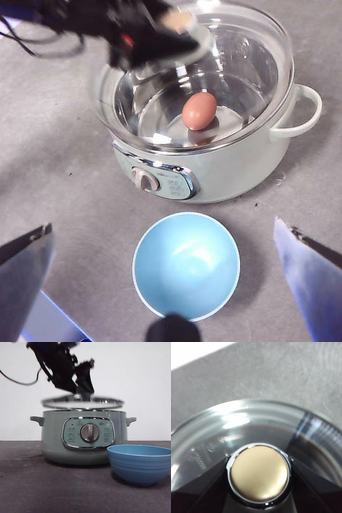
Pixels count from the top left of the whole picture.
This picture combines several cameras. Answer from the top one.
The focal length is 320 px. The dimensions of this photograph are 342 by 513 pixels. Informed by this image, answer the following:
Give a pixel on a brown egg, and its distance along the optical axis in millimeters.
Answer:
[198, 110], 428 millimeters

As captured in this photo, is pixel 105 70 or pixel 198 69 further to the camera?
pixel 198 69

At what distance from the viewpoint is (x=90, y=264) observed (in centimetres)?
43.9

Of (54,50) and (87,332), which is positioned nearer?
(87,332)

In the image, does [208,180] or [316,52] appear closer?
[208,180]

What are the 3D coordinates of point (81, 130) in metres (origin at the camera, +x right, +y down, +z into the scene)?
(-0.163, -0.074, 0.580)

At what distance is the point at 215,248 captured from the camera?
1.287 ft

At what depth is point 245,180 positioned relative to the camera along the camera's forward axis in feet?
1.27

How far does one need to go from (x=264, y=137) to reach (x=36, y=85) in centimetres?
52.6

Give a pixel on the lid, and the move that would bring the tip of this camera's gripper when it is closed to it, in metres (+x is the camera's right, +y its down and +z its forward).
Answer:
(121, 86), offset (-0.067, -0.142, 0.308)

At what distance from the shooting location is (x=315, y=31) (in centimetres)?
57.9

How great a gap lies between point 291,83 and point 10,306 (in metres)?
0.34

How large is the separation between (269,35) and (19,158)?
0.45 meters

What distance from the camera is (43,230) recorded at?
0.12 metres

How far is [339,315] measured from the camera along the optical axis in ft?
0.30

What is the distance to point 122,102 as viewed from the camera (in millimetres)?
434

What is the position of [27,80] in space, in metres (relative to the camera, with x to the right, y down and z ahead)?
(-0.308, -0.196, 0.693)

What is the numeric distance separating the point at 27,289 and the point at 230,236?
11.04 inches

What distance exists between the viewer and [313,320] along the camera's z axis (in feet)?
0.35

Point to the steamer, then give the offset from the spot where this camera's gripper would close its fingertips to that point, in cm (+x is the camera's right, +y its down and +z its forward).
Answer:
(241,161), offset (8.0, -3.6, 22.2)
